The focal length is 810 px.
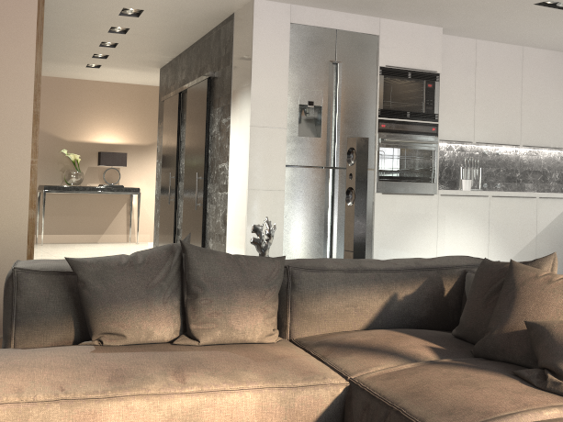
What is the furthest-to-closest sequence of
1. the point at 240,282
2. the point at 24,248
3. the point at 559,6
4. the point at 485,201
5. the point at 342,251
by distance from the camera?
the point at 485,201 > the point at 342,251 > the point at 559,6 > the point at 24,248 > the point at 240,282

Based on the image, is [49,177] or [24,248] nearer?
[24,248]

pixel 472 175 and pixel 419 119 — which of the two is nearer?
pixel 419 119

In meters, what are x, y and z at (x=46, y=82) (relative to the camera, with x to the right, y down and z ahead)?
(-3.51, -1.94, 12.25)

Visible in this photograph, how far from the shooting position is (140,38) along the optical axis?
8.60m

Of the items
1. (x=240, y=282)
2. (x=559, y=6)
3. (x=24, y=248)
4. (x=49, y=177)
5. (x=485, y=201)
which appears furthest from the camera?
(x=49, y=177)

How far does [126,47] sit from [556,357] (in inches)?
301

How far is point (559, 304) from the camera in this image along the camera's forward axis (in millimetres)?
2670

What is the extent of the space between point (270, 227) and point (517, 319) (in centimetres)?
166

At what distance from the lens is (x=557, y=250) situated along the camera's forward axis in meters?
8.03

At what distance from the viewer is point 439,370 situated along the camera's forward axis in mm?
2609

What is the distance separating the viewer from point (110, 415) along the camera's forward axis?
247cm

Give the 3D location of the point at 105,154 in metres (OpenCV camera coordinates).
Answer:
(-2.65, -0.86, 12.35)

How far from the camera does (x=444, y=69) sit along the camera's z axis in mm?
7619

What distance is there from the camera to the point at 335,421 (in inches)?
105

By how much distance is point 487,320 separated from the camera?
3.02 metres

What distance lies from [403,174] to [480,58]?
161cm

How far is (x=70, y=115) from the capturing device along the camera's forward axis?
12.4 meters

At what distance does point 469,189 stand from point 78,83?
22.9ft

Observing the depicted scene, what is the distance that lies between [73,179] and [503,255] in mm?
6895

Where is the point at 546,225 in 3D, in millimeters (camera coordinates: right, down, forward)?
(2652, 144, 7951)

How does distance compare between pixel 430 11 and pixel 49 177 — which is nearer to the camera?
pixel 430 11

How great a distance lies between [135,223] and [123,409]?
419 inches
